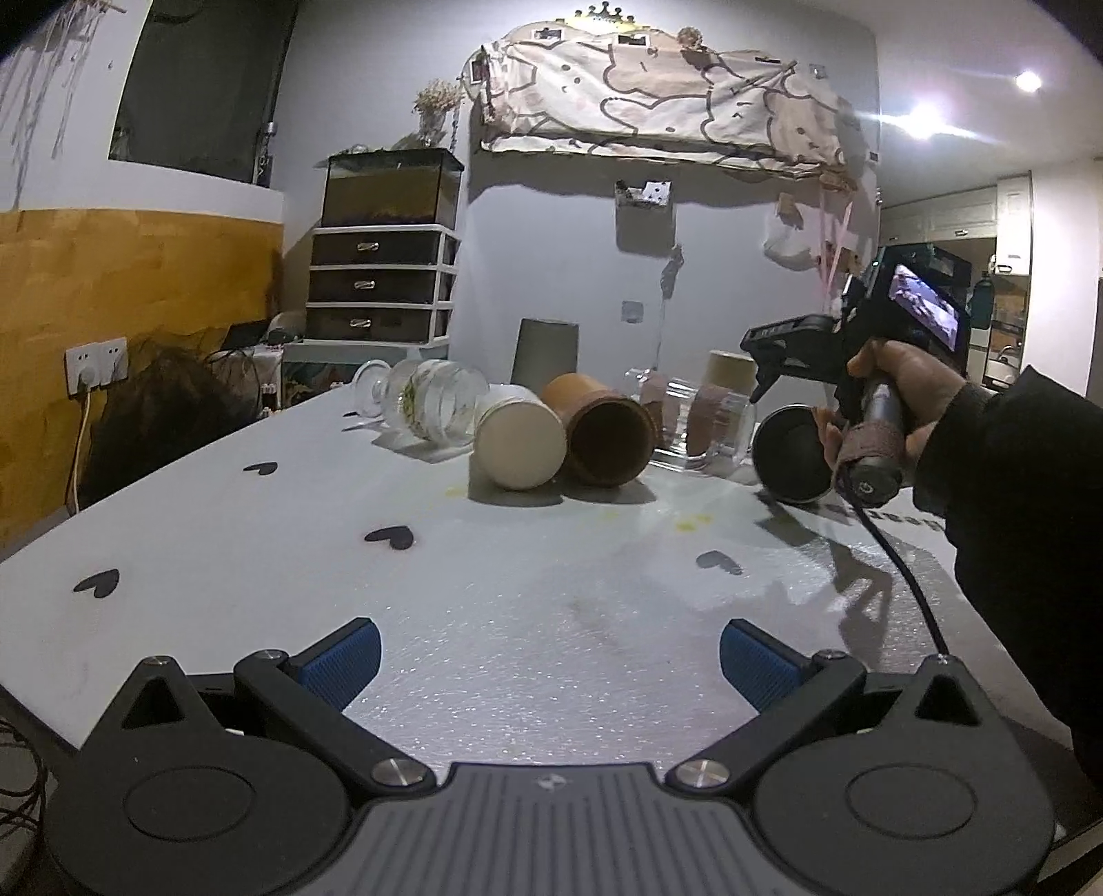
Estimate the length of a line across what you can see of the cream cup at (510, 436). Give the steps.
Actual size: about 6.2 cm
Edge pixels: (475, 435), (565, 440)
Size in the image = sqrt((565 - 475)^2 + (440 - 435)^2) = 90 px
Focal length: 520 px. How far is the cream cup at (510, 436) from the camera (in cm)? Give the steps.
Distance = focal length * actual size / size in the image = 520 * 6.2 / 90 = 35.8 cm
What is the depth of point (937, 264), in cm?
213.0
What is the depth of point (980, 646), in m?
0.217
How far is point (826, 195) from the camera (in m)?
1.025
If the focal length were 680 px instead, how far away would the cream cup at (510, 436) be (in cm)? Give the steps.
Distance = focal length * actual size / size in the image = 680 * 6.2 / 90 = 46.8 cm
